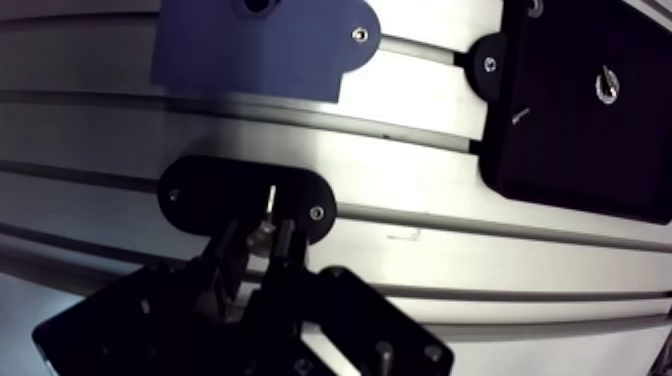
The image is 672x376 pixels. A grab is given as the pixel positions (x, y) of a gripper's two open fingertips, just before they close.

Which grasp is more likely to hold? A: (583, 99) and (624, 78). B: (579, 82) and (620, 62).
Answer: A

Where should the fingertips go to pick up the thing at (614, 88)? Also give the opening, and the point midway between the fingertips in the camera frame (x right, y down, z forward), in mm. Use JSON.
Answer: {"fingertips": [[589, 108], [618, 67]], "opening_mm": 44, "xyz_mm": [189, -77, 209]}

